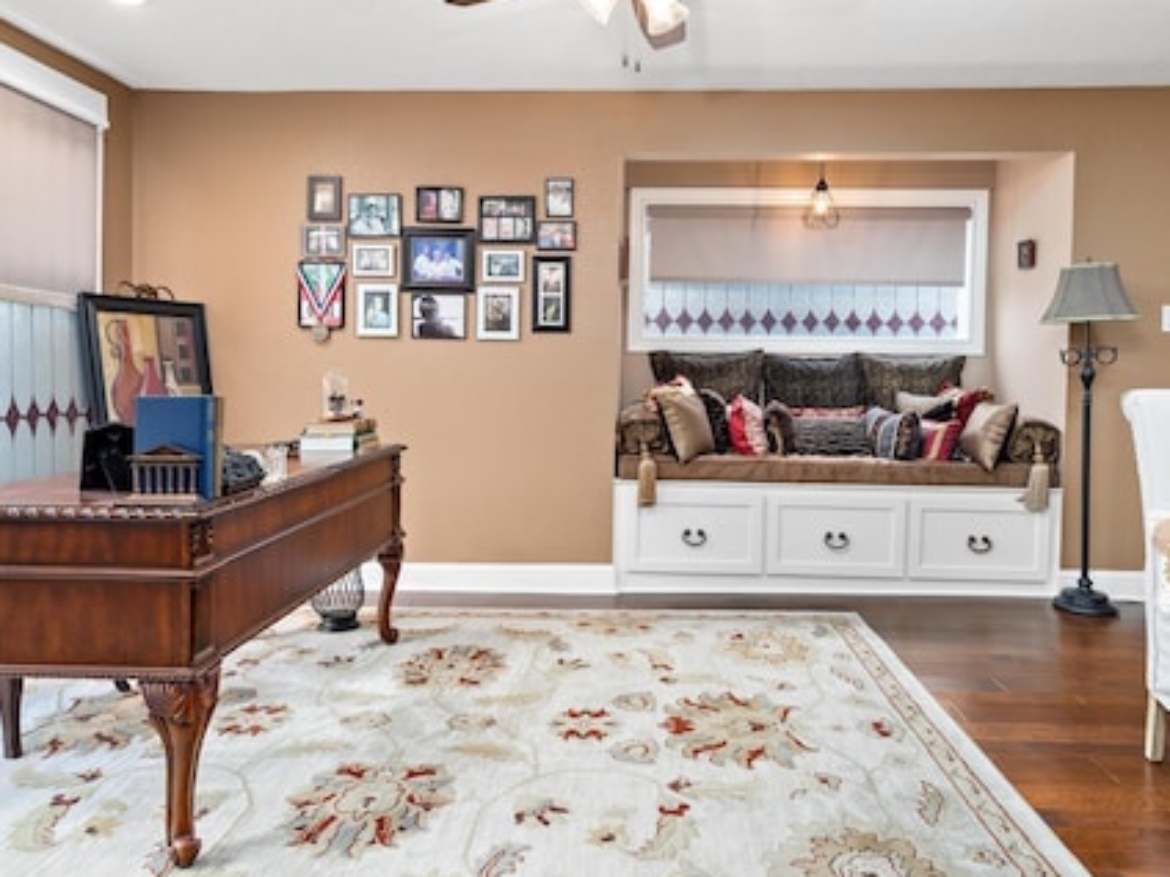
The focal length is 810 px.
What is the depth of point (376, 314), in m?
3.99
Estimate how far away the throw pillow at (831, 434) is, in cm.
434.8
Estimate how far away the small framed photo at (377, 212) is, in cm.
396.7
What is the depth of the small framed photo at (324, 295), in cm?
398.0
